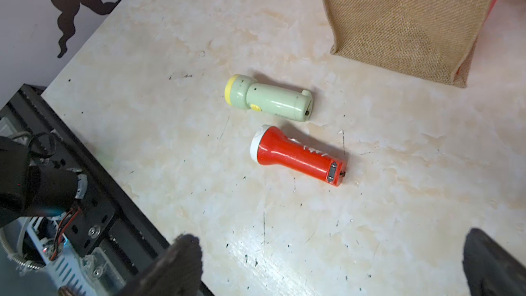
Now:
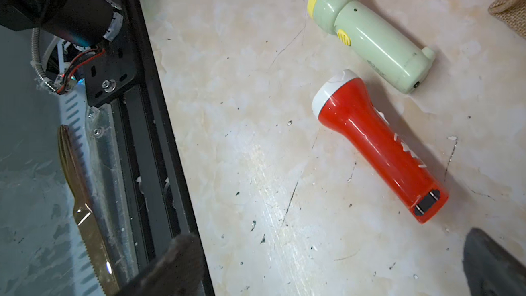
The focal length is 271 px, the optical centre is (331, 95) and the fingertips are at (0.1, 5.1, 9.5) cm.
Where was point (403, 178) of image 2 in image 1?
[317, 166]
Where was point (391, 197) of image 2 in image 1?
[321, 184]
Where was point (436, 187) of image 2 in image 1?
[333, 160]
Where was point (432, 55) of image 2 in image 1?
[307, 93]
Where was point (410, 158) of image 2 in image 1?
[315, 154]
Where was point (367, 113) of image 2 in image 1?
[283, 142]
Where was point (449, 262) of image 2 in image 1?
[365, 200]
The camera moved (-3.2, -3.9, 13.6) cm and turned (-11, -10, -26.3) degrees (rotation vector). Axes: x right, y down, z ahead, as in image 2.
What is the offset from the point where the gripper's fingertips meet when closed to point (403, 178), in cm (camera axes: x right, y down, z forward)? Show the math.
In image 1: (317, 166)
Lens distortion: small
Without the rotation = (317, 166) rotated by (11, 10, 26.3) degrees = (345, 111)
Parallax in y = 111 − 178 = -67 px
Pixels from centre = 111 − 95 = 16 px
Depth = (focal length × move down − pixels from centre × move ahead) / parallax = (271 × (-3.9) − 16 × 13.6) / (-67) = (-1056.9 − 217.6) / (-67) = -1274.5 / (-67) = 19.0 cm
Right of the camera ≈ 5.1 cm
Down from the camera ≈ 5.5 cm
Offset = (right, down, depth) − fingertips = (5.1, 5.5, 19.0) − (0.1, 5.1, 9.5) = (5.0, 0.4, 9.5) cm
Between the fingers? no
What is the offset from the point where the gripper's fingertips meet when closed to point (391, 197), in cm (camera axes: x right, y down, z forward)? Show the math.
In image 1: (321, 184)
Lens distortion: small
Without the rotation = (321, 184) rotated by (11, 10, 26.3) degrees = (341, 128)
Parallax in y = 128 − 197 = -69 px
Pixels from centre = 128 − 95 = 33 px
Depth = (focal length × move down − pixels from centre × move ahead) / parallax = (271 × (-3.9) − 33 × 13.6) / (-69) = (-1056.9 − 448.8) / (-69) = -1505.7 / (-69) = 21.8 cm
Right of the camera ≈ 4.9 cm
Down from the camera ≈ 7.7 cm
Offset = (right, down, depth) − fingertips = (4.9, 7.7, 21.8) − (0.1, 5.1, 9.5) = (4.8, 2.6, 12.3) cm
Between the fingers? no
